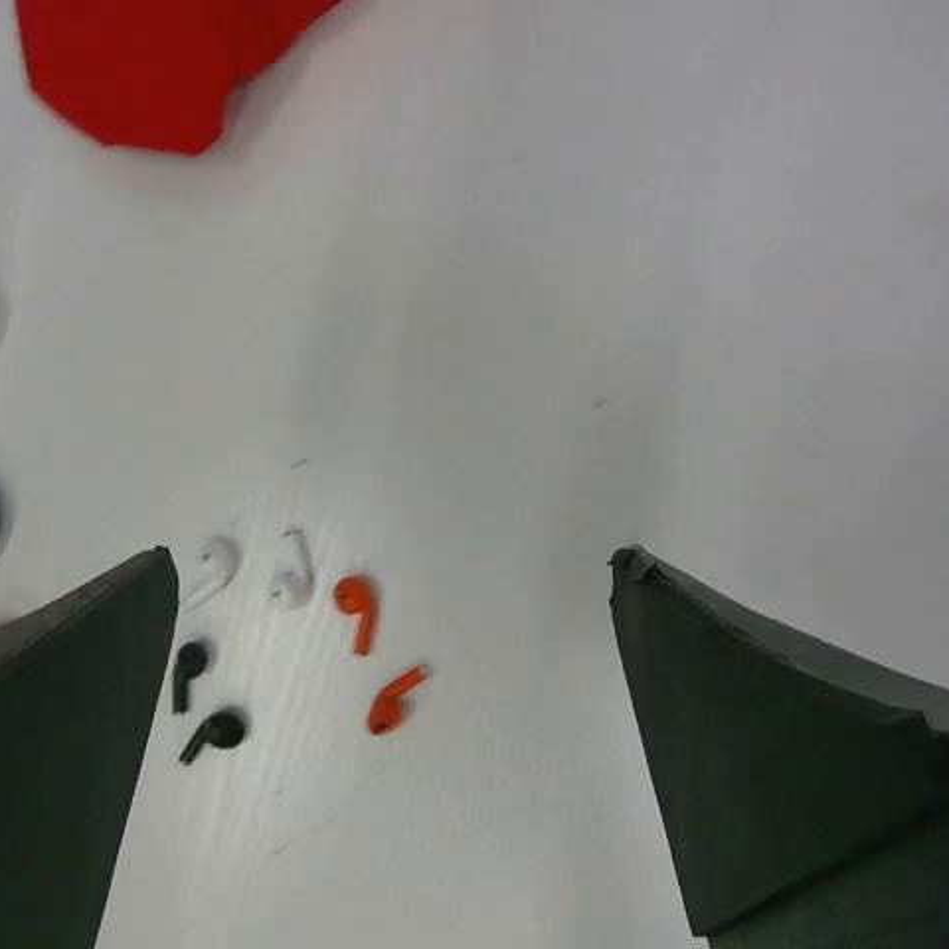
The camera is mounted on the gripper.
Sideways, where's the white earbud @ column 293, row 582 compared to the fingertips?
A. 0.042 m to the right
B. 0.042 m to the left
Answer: B
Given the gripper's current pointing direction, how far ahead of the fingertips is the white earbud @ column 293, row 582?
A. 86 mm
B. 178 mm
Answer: A
